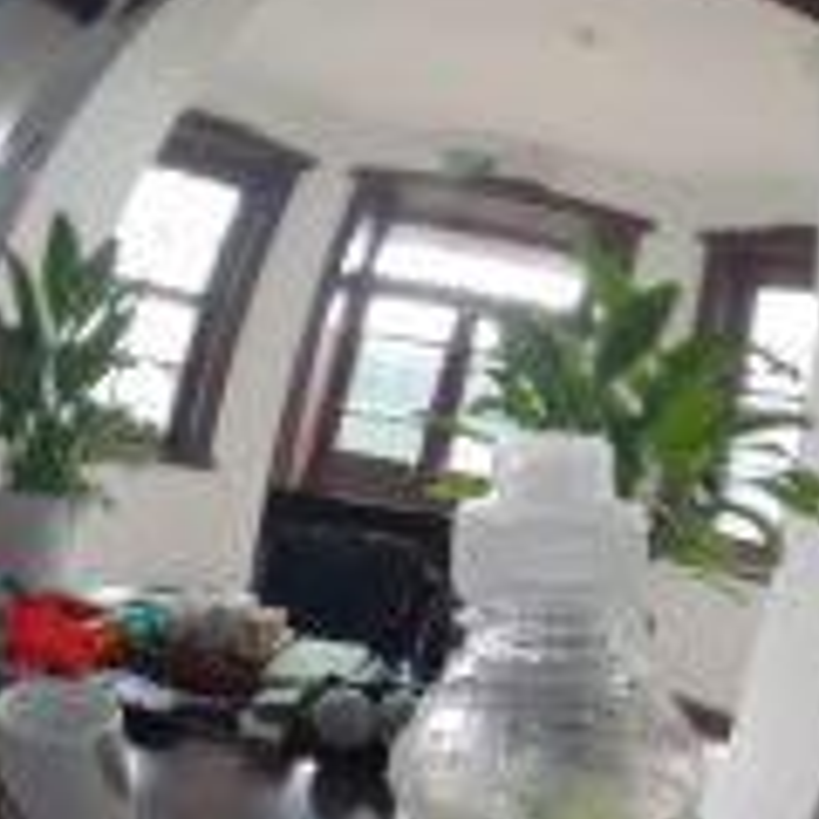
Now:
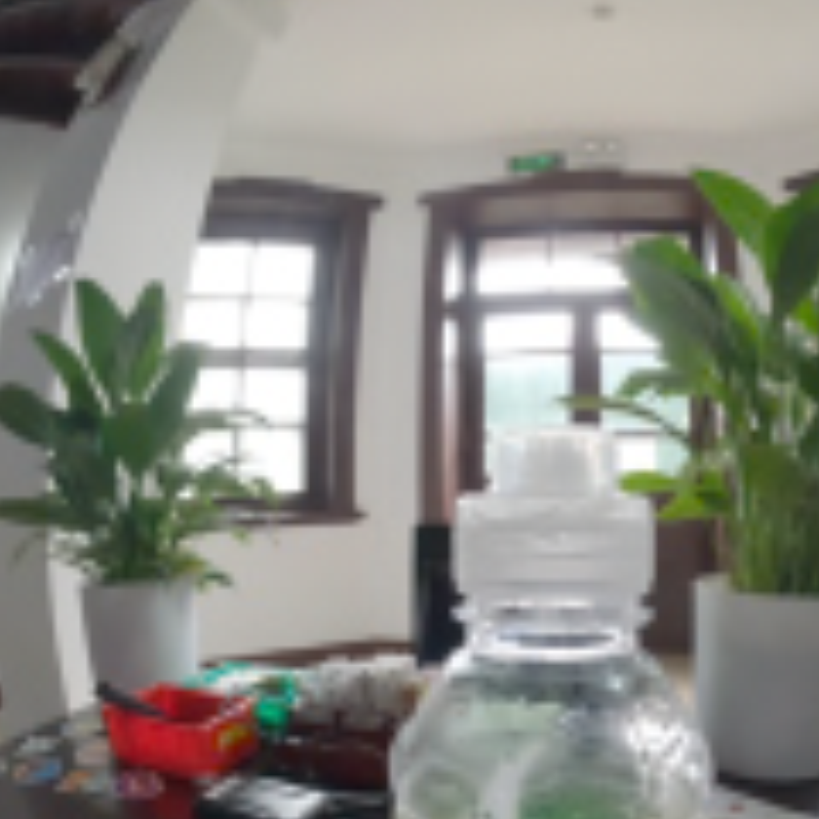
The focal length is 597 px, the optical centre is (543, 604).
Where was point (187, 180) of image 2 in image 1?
[160, 108]
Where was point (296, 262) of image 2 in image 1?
[219, 204]
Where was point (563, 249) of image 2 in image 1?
[466, 247]
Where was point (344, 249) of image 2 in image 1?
[266, 201]
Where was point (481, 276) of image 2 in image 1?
[382, 256]
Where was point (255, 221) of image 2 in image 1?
[197, 157]
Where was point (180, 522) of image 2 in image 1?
[88, 447]
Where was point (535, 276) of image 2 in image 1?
[433, 267]
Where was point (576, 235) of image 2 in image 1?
[483, 237]
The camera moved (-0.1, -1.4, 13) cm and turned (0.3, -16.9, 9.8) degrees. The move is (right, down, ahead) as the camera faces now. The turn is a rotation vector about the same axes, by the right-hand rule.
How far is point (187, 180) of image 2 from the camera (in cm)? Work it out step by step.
Same point in image 1: (160, 108)
Lens distortion: too large to triangulate
Depth ~ 119.9 cm
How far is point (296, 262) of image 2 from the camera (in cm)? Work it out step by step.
Same point in image 1: (219, 204)
Lens distortion: too large to triangulate
Depth ~ 294.5 cm
